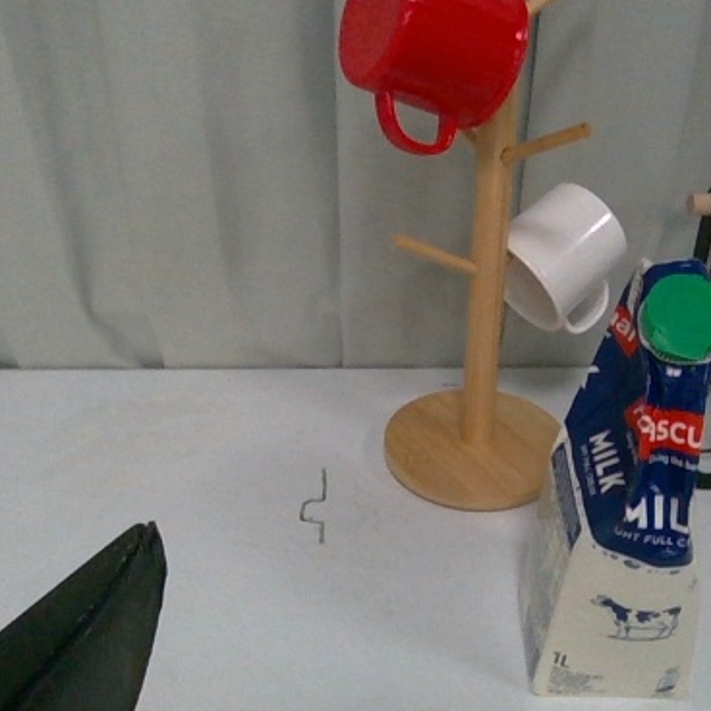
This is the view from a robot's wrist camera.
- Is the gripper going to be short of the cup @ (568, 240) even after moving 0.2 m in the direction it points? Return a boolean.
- true
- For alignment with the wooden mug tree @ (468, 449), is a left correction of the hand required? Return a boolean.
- false
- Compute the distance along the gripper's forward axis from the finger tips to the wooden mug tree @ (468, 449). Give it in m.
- That'd be 0.340 m.
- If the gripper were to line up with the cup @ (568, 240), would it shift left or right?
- Confirmed: right.
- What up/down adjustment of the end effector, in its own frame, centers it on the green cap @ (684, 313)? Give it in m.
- For the arm to point straight at the green cap @ (684, 313), its up/down shift in the end effector's frame is 0.049 m down.
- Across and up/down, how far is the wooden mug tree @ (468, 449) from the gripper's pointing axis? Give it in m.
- It's 0.041 m right and 0.233 m down in the gripper's frame.
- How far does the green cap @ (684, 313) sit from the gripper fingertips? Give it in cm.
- The gap is 19.7 cm.
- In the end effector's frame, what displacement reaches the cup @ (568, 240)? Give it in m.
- In the gripper frame, the offset from the fingertips to the cup @ (568, 240) is 0.094 m right, 0.091 m down and 0.351 m forward.
